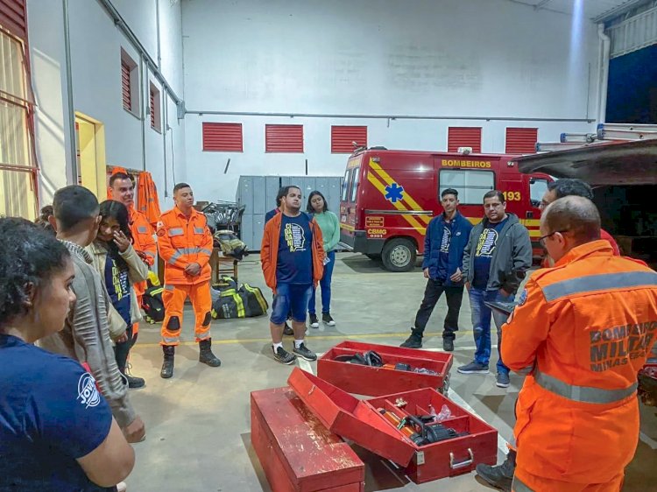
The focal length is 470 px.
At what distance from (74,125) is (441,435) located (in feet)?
13.5

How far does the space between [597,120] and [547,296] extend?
47.5ft

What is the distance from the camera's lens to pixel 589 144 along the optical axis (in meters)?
2.79

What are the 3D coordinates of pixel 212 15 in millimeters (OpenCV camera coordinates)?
(-3052, -6068, 12242)

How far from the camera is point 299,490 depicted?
2.07 m

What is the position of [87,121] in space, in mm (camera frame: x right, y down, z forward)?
(-2711, -1402, 5230)

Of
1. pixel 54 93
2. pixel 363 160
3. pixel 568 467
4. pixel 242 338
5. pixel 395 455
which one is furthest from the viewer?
pixel 363 160

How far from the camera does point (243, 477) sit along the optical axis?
2615 mm

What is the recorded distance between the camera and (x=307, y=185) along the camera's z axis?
38.9ft

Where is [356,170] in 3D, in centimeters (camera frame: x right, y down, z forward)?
(57, -151, 929)

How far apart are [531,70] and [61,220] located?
14159 mm

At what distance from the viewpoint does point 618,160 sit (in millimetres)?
2764

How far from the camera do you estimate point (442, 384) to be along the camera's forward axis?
338 cm

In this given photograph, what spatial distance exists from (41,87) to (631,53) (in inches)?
562

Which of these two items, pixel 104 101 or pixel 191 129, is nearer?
pixel 104 101

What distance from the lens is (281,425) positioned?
2.54m

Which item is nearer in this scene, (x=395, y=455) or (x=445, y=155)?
(x=395, y=455)

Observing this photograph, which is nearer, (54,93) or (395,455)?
(395,455)

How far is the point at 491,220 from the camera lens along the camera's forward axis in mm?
3953

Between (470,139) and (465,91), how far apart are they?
135cm

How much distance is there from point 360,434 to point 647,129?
2.52m

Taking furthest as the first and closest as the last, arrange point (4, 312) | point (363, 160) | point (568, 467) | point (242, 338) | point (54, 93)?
point (363, 160)
point (242, 338)
point (54, 93)
point (568, 467)
point (4, 312)

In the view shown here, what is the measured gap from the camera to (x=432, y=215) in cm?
919
